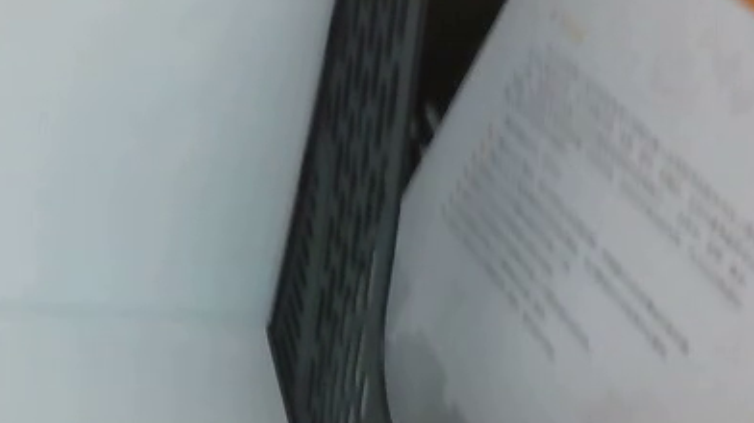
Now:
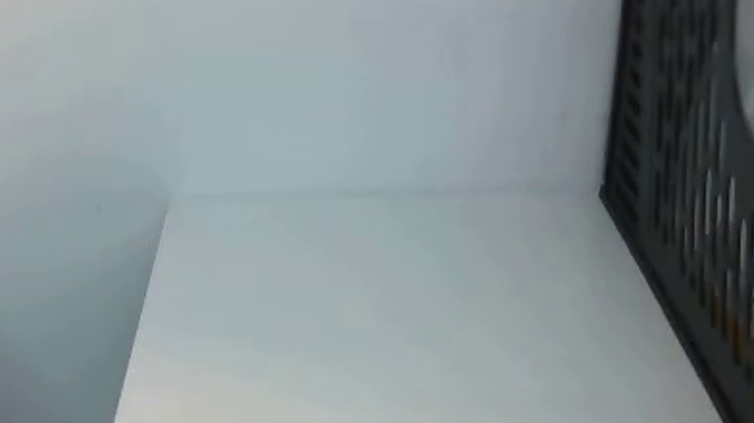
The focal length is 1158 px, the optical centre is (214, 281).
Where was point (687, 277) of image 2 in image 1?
out of view
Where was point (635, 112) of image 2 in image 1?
[302, 285]
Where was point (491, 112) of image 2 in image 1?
[171, 247]
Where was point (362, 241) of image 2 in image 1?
[30, 376]
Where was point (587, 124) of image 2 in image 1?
[261, 265]
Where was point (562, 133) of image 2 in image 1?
[237, 271]
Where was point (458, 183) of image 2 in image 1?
[135, 305]
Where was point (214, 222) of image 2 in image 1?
out of view
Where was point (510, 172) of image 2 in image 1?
[186, 299]
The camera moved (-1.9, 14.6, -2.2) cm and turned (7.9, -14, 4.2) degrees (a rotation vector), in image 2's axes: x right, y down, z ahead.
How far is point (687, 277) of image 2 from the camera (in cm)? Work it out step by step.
Same point in image 1: out of view, so can't triangulate
Depth ≈ 48.1 cm
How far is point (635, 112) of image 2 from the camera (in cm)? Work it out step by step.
Same point in image 1: (302, 285)
Lens distortion: small
With the camera's turn undone = (302, 285) rotated by (-7.9, 14, -4.2) degrees = (607, 433)
Shift in y = 433 - 112 = 321 px
Pixels from centre = 433 - 281 = 152 px
Depth = (focal length × move down - pixels from centre × move ahead) / shift = (1158 × 14.6 - 152 × (-2.2)) / 321 = (16906.8 - (-334.4)) / 321 = 17241.2 / 321 = 53.7 cm
